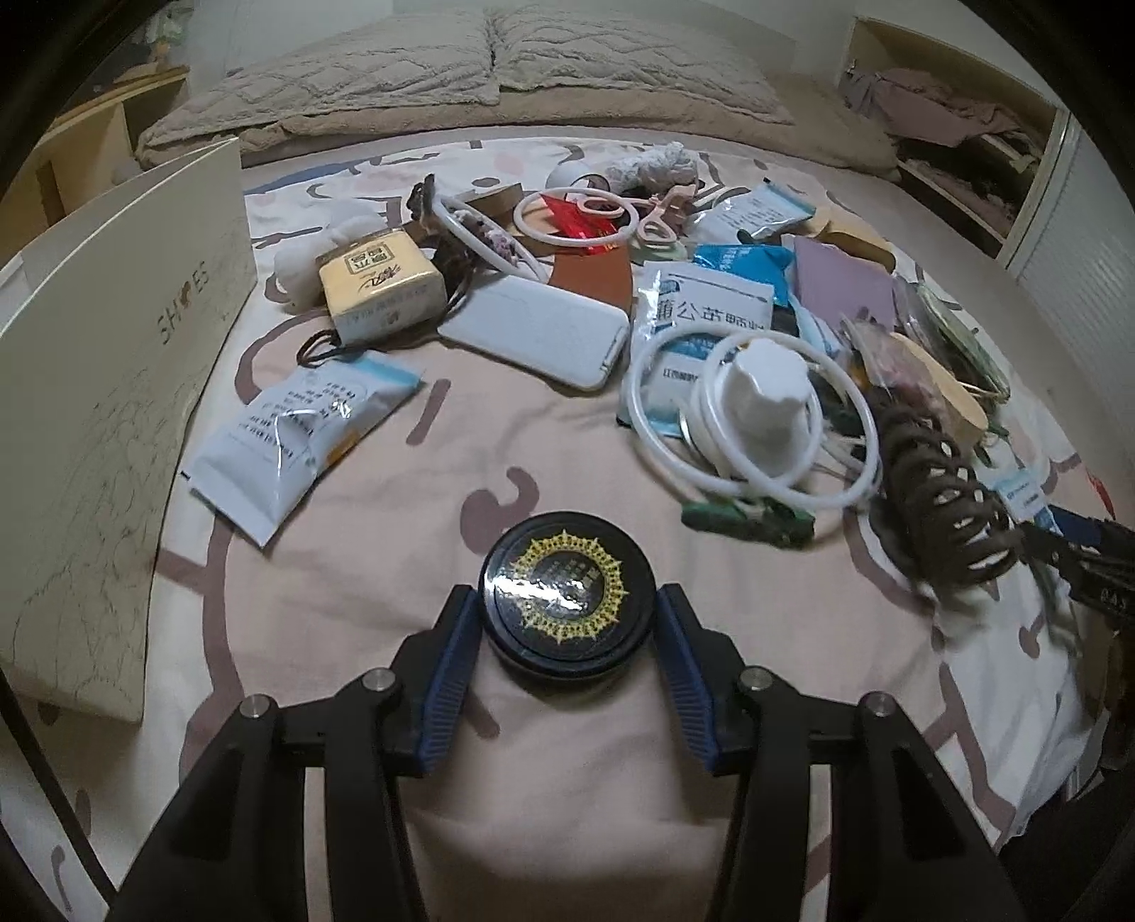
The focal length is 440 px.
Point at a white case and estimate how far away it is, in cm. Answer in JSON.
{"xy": [540, 330], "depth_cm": 16.5}
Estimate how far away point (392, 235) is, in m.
0.17
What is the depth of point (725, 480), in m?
0.13
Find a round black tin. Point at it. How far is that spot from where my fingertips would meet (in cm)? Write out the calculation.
Where the fingertips would meet: pixel (566, 592), depth: about 13.1 cm
Round black tin: pixel (567, 592), depth: about 10.3 cm
Forward = object depth - fingertip depth = 10.3 - 13.1 = -2.8 cm
Right of the fingertips: about 0.0 cm
Down from the fingertips: about -0.7 cm
Total distance = sqrt(forward^2 + right^2 + down^2) = sqrt((-2.8)^2 + 0.0^2 + (-0.7)^2) = 2.9 cm
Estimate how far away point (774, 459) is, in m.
0.13
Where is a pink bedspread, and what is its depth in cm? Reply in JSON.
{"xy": [567, 815], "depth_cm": 9.1}
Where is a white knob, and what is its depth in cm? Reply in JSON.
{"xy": [766, 398], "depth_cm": 11.6}
